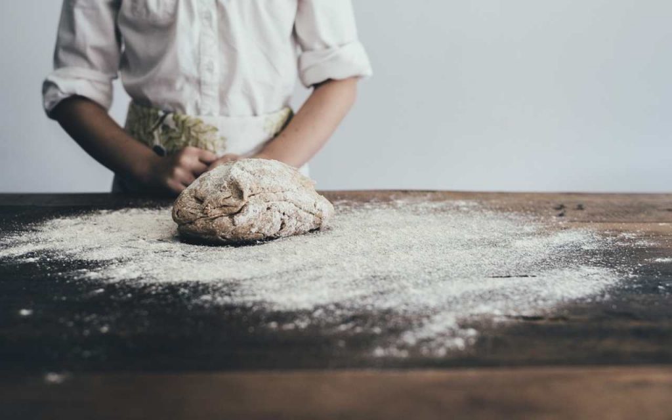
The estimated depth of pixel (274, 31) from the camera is 1.97 meters.
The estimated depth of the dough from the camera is 1.48 meters.
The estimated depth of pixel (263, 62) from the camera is 1.98 meters.
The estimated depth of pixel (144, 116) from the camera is 1.96 meters.
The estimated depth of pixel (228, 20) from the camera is 1.91 meters.
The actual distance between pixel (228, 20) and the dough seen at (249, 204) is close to 0.56 meters.
